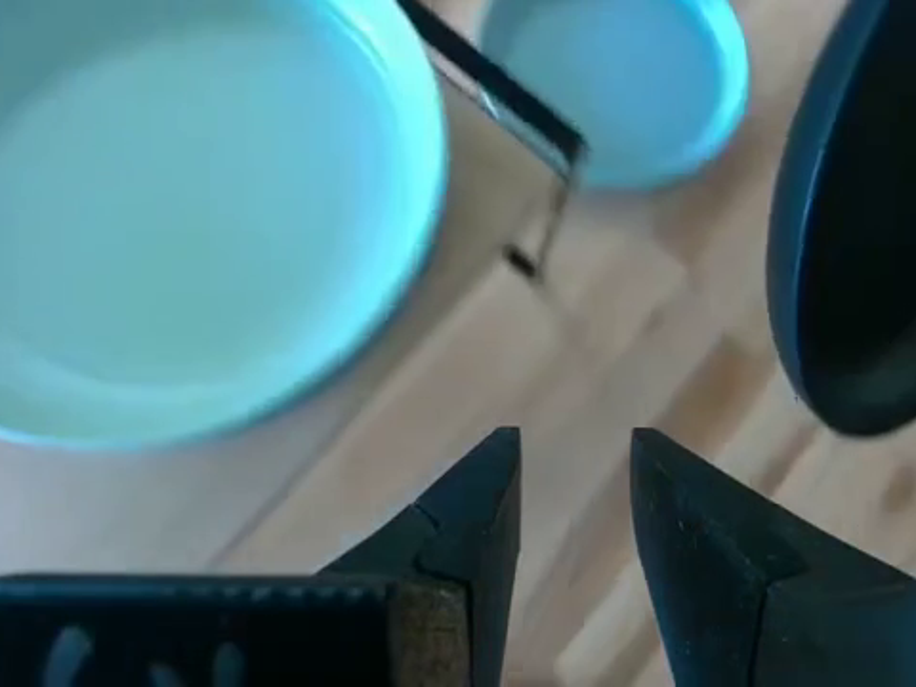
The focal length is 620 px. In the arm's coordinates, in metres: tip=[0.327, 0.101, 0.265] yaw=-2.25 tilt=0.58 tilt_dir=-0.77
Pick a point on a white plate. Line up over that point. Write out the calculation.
White plate: at (182, 149)
Where the gripper would land: (518, 484)
Offset right in the picture ≈ -0.133 m
Offset up in the picture ≈ 0.117 m
Picture right, in the arm's axes = (cos(yaw), sin(yaw)) = (cos(-2.25), sin(-2.25)) = (-0.628, -0.778)
Picture up, in the arm's axes = (-sin(yaw), cos(yaw)) = (0.778, -0.628)
Move = offset right × picture right + offset up × picture up = -0.133 × (-0.628, -0.778) + 0.117 × (0.778, -0.628) = (0.175, 0.030) m
Target = tip + move = (0.327, 0.101) + (0.175, 0.030) = (0.502, 0.131) m
Distance to move = √(0.175² + 0.030²) = 0.178 m
Lined up already (within 0.02 m)? 0.178 ≥ 0.02, so no
